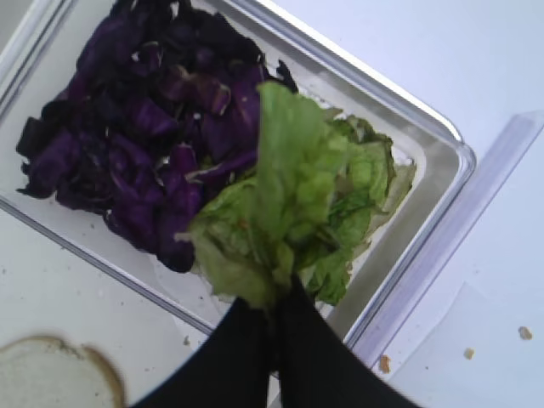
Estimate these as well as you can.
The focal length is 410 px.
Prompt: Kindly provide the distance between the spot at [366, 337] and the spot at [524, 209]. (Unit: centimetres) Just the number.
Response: 11.5

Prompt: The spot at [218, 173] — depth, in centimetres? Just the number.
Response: 20.9

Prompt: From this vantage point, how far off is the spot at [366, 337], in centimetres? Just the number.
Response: 23.9

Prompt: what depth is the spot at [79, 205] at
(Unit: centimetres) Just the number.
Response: 20.6

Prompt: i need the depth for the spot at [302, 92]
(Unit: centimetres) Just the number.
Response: 22.4

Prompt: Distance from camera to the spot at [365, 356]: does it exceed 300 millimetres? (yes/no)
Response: No

